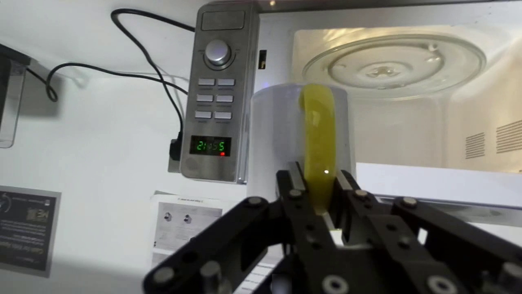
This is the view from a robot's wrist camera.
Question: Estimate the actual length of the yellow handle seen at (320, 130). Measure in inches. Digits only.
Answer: 2.8

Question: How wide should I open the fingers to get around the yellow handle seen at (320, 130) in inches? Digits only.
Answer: 0.6

